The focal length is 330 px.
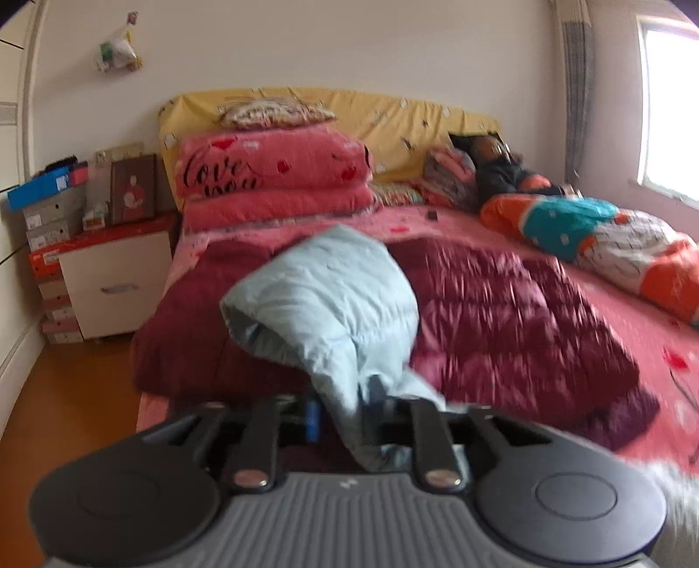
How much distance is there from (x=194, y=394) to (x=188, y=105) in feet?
4.426

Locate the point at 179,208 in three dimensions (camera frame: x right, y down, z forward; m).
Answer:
(-0.686, -0.392, 1.155)

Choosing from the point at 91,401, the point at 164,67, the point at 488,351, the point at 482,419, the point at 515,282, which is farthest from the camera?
the point at 164,67

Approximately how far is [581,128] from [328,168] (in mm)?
2015

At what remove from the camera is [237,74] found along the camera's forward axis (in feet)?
3.673

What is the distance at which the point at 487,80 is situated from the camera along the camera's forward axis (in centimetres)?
152.6

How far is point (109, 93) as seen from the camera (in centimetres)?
90.9

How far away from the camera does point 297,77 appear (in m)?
1.223

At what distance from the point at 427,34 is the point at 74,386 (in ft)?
7.636

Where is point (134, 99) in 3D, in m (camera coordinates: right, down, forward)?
(-0.940, -0.901, 0.983)

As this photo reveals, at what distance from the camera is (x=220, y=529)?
0.043m

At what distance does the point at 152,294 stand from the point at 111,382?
1.211ft

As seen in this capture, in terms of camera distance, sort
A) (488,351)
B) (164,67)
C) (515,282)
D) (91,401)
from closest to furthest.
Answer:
1. (488,351)
2. (515,282)
3. (91,401)
4. (164,67)

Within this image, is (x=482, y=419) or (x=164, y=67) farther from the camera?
(x=164, y=67)

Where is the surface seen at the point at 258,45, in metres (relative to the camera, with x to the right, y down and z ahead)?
(-0.406, -1.169, 1.078)

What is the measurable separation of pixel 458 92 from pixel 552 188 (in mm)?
934

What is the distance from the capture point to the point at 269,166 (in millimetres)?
890

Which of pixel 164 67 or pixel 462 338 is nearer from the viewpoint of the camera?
pixel 462 338

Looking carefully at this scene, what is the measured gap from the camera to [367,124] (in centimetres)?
137.8

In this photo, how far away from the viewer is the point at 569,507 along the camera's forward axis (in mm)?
42

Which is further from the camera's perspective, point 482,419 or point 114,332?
point 114,332

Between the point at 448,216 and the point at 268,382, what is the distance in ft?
3.754

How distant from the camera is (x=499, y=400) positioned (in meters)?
0.250
